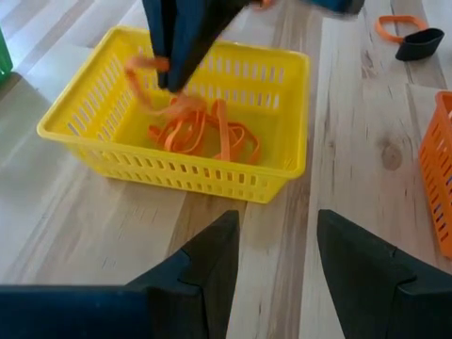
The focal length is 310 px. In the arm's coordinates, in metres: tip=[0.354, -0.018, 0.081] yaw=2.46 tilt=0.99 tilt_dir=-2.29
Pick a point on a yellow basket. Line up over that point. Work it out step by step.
Yellow basket: pixel (96, 119)
Where the gripper would land: (262, 294)
Gap right in the picture: about -0.118 m
Gap up in the picture: about 0.106 m
Picture right, in the arm's axes = (cos(yaw), sin(yaw)) = (cos(2.46), sin(2.46)) = (-0.777, 0.630)
Picture up, in the arm's axes = (-sin(yaw), cos(yaw)) = (-0.630, -0.777)
Move = gap right * picture right + gap up * picture up = -0.118 * (-0.777, 0.630) + 0.106 * (-0.630, -0.777) = (0.025, -0.157) m
Goal = tip + move = (0.354, -0.018) + (0.025, -0.157) = (0.379, -0.175) m
Distance to move = sqrt(0.025^2 + (-0.157)^2) = 0.159 m
Lined up to begin with (within 0.02 m)? 0.159 >= 0.02, so no
